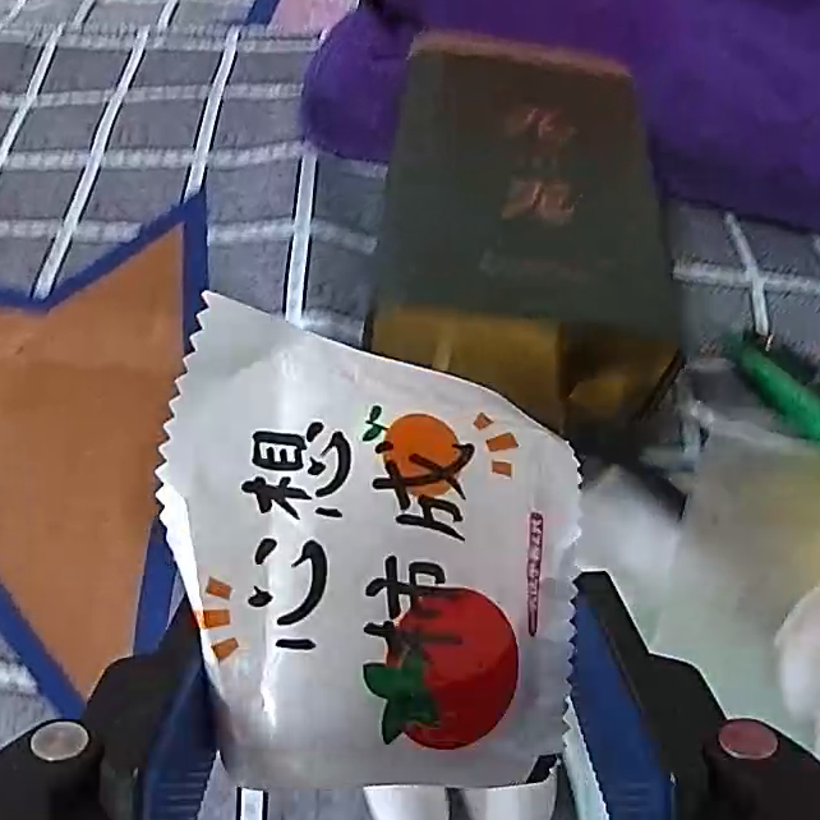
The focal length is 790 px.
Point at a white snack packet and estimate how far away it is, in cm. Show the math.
Position in the image: (367, 520)
Opposite edges: (349, 786), (379, 356)
Span in the image = √((379 − 349)² + (786 − 356)²) = 431 px
True span ≈ 5.9 cm
Depth = focal length × true span ÷ span in the image = 790 × 5.9 ÷ 431 = 10.8 cm
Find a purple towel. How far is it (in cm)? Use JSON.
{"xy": [800, 100], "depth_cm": 35.1}
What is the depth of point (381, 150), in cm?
28.2
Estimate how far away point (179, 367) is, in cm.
23.3
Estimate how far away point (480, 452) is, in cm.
11.2
